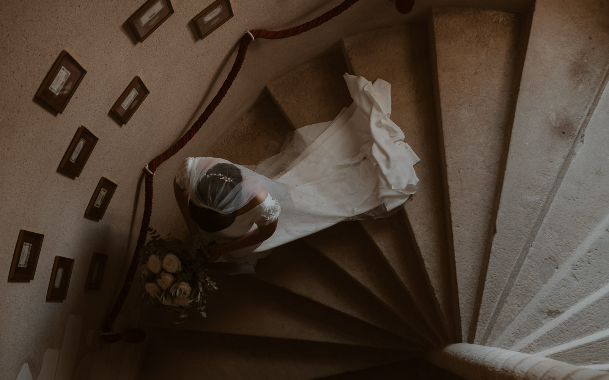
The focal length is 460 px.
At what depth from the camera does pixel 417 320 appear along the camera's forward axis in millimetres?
3207

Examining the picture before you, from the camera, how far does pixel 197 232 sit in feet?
8.82

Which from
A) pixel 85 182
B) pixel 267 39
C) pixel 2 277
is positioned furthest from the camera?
pixel 267 39

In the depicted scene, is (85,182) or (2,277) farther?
(85,182)

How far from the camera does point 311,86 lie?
346 cm

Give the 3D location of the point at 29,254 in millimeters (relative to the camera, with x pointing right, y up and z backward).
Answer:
(-1195, -281, -1999)

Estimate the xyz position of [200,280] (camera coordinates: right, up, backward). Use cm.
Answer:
(-61, -53, -271)

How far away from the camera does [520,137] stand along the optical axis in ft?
9.51

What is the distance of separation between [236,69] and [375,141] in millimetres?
994

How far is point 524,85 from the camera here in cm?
298

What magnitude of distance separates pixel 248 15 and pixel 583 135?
2.18 m

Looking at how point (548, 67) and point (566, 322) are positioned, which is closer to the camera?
point (566, 322)

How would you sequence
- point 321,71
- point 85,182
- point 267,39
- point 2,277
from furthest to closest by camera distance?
point 321,71
point 267,39
point 85,182
point 2,277

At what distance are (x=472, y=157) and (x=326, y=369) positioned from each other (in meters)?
1.88

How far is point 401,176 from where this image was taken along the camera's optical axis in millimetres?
2922

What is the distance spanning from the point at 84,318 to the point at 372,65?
99.5 inches

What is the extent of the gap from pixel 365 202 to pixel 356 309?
0.85 m

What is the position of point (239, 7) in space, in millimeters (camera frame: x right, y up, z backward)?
(-361, 1024, -2578)

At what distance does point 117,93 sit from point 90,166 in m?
0.39

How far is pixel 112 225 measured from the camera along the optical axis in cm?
273

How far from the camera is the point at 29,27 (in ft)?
5.08

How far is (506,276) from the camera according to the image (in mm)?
2723
